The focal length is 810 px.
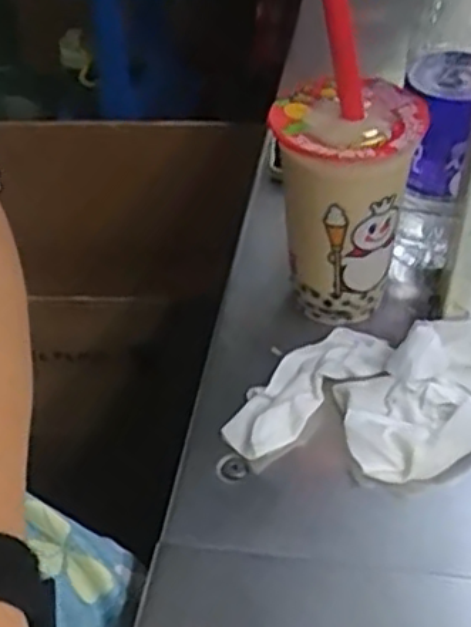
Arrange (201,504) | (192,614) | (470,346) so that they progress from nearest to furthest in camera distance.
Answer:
(192,614)
(201,504)
(470,346)

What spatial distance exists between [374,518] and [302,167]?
192 millimetres

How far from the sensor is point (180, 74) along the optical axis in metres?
1.683

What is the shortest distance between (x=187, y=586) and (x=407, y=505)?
0.124 meters

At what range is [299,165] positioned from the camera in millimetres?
444

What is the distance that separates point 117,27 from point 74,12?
0.081 m

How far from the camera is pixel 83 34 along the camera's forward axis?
1.481 m

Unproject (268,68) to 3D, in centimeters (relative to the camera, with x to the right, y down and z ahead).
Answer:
(5.5, -40.9, 137.4)

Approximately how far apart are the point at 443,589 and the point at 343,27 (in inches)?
11.36

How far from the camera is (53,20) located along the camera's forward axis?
1.507 m

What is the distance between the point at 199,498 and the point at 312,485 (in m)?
0.062

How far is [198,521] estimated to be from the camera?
429 mm

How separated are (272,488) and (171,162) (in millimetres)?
648

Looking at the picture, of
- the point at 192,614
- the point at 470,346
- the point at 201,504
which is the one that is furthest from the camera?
the point at 470,346

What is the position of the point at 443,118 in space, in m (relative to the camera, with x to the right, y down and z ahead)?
(0.125, -0.117, 0.489)

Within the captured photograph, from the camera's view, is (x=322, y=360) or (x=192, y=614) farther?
(x=322, y=360)

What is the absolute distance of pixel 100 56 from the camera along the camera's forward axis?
149.6cm

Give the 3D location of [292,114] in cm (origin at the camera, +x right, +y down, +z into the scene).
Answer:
(3.3, -11.4, 46.9)

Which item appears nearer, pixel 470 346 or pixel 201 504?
pixel 201 504

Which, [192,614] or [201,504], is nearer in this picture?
[192,614]

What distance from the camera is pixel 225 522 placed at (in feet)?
1.404

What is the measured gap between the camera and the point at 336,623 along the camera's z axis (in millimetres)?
384

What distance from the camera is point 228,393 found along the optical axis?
1.597 feet
